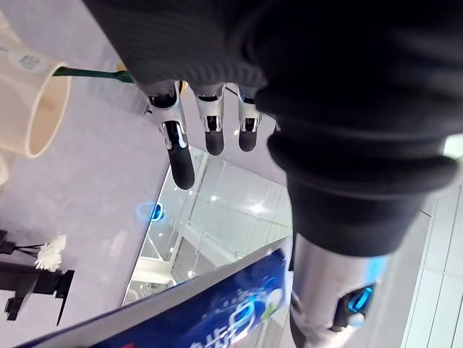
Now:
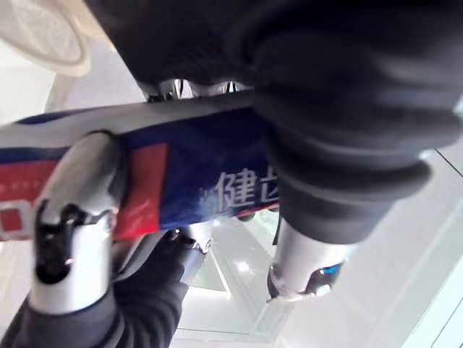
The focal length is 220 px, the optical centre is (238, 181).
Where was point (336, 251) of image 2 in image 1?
on the gripper
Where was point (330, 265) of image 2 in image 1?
on the gripper
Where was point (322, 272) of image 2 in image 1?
on the gripper
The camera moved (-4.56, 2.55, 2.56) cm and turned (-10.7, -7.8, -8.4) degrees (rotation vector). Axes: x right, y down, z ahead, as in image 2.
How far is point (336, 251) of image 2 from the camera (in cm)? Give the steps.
Match in image 1: it moves with the camera, so can't triangulate
Depth ≈ 8.4 cm
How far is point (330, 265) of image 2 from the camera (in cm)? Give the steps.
Match in image 1: it moves with the camera, so can't triangulate
Depth ≈ 9.7 cm
